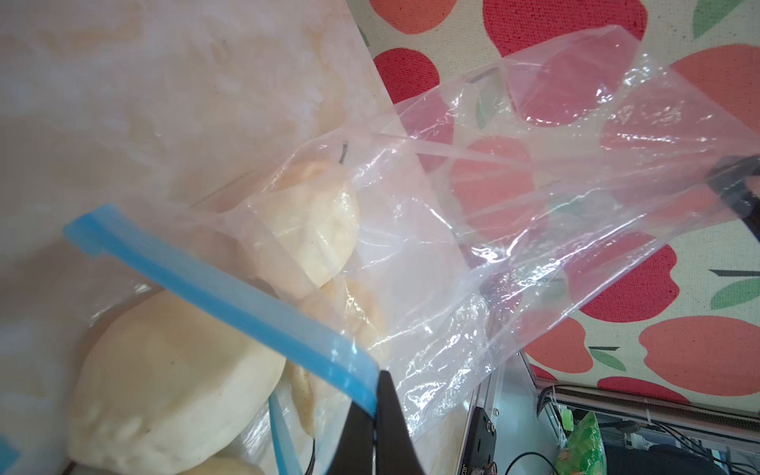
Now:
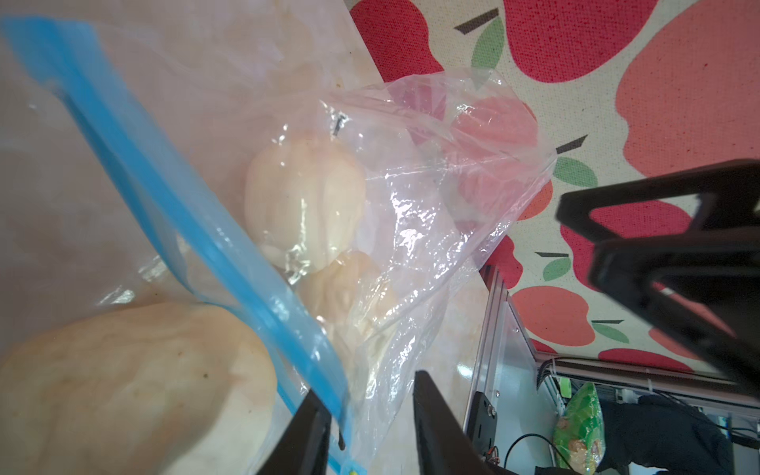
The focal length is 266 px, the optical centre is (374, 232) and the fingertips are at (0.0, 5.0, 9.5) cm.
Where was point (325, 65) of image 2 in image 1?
[353, 105]
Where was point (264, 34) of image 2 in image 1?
[309, 81]
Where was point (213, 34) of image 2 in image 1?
[274, 83]
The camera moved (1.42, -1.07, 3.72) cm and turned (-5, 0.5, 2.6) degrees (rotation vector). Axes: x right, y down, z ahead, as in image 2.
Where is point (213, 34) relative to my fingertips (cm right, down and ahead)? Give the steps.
In image 1: (274, 83)
Lens distortion: small
With the camera's turn undone = (274, 83) rotated by (5, -0.5, -2.6) degrees = (258, 55)
Parallax in x = 258 − 213 = 45 px
Pixels from centre = 258 − 374 = -116 px
Depth = (focal length × move right − pixels from centre × move ahead) / parallax = (266 × 1.42 − (-116) × 3.72) / 45 = (377.72 − (-431.52)) / 45 = 809.24 / 45 = 18.0 cm
Right of the camera ≈ -11.0 cm
Down from the camera ≈ -12.6 cm
Offset = (right, down, depth) − fingertips = (-11.0, -12.6, 18.0) − (0.0, 5.0, 9.5) = (-11.0, -17.6, 8.5) cm
Between the fingers? no
